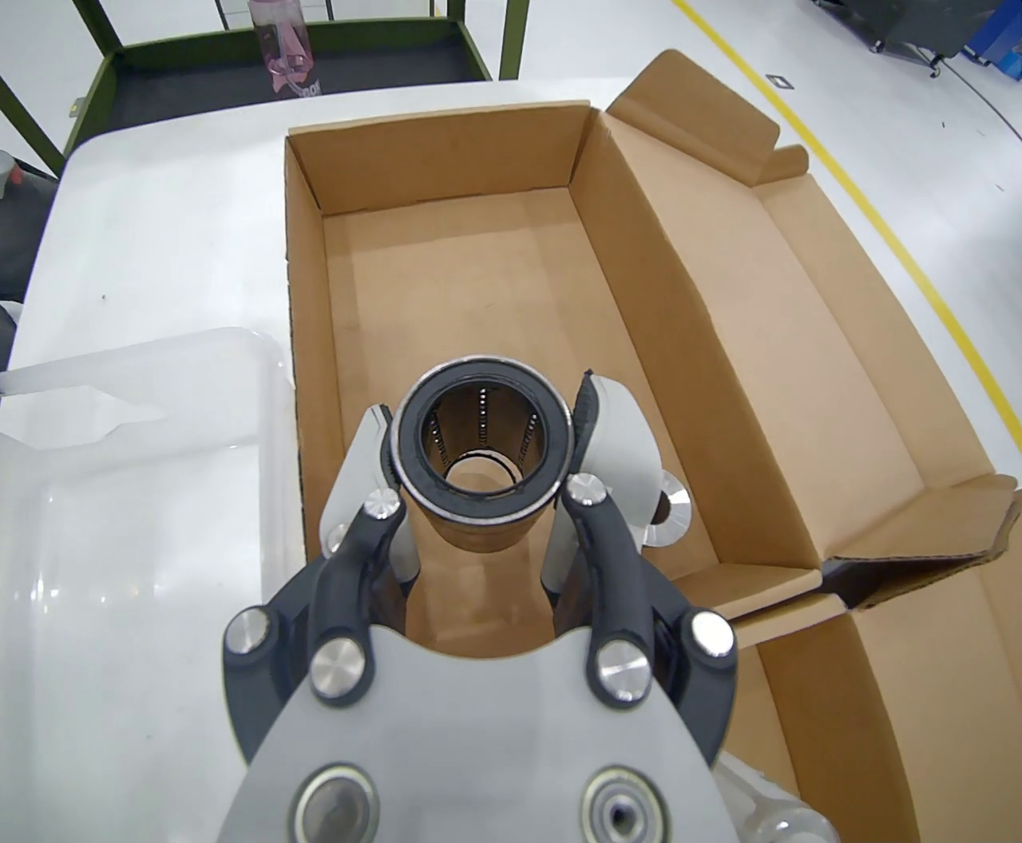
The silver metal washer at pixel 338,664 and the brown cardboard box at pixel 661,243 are 250 mm apart.
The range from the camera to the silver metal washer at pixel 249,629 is 68 mm.
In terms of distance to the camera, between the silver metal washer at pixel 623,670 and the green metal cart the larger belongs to the green metal cart.
